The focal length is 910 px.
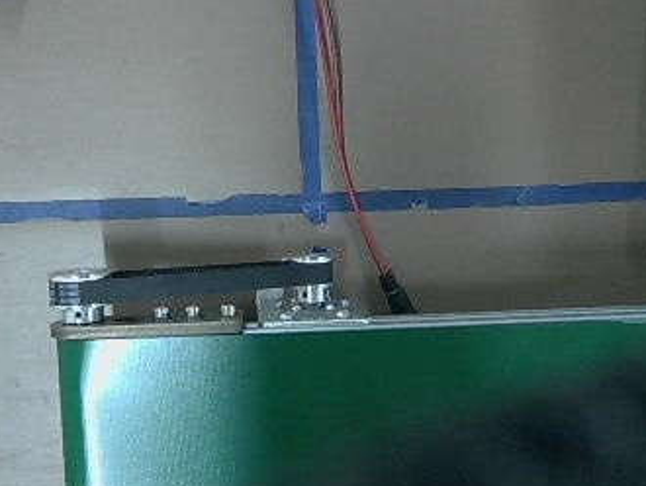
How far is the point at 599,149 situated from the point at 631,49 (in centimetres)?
5.1

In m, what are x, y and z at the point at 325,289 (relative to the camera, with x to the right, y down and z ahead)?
(0.001, 0.021, 0.415)

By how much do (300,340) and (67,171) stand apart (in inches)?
5.93

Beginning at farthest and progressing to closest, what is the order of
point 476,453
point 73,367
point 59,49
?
point 59,49 > point 73,367 > point 476,453

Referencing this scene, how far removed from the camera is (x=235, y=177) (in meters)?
0.448

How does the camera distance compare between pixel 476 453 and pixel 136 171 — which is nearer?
pixel 476 453

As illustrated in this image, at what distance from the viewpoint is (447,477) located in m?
0.198

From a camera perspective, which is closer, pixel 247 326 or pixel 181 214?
pixel 247 326

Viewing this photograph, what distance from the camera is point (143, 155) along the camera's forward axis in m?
0.444

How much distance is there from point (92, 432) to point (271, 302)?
9.5cm

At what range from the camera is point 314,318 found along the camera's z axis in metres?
0.399

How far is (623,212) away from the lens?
0.461 metres

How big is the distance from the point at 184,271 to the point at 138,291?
23 mm

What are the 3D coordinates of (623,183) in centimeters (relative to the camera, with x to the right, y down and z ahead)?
(15.1, -3.0, 45.9)

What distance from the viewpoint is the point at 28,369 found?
0.452m

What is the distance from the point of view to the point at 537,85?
45.2 cm

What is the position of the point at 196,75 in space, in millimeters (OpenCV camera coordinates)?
(-62, -82, 441)

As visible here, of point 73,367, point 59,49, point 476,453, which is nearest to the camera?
point 476,453

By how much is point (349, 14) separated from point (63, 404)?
0.226m

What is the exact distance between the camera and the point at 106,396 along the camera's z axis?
38.1 centimetres

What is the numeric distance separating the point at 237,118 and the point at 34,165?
0.336 feet

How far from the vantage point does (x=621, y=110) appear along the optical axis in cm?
45.6

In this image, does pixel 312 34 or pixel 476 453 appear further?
pixel 312 34
